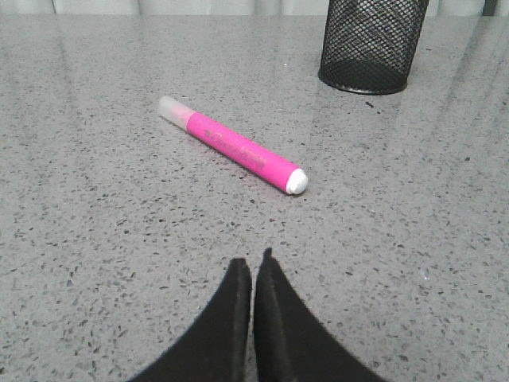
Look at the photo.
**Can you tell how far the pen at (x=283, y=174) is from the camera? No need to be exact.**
The depth is 9 in.

